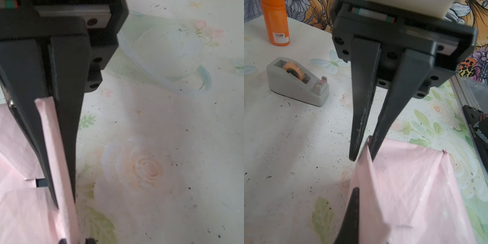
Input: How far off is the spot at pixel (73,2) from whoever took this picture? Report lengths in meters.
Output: 0.10 m
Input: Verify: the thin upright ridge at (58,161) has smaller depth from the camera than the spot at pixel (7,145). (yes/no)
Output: yes
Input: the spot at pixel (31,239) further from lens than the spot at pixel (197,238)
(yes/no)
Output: no
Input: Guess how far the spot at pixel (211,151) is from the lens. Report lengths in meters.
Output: 0.28 m
